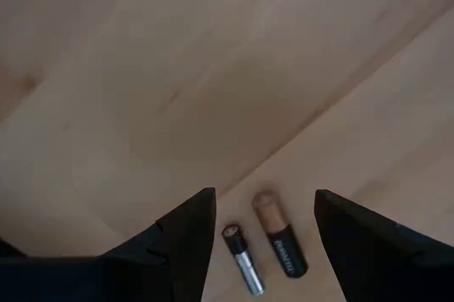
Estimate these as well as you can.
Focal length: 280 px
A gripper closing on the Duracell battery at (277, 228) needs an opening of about 1.4 centimetres.
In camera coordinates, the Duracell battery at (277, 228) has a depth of 14.7 centimetres.
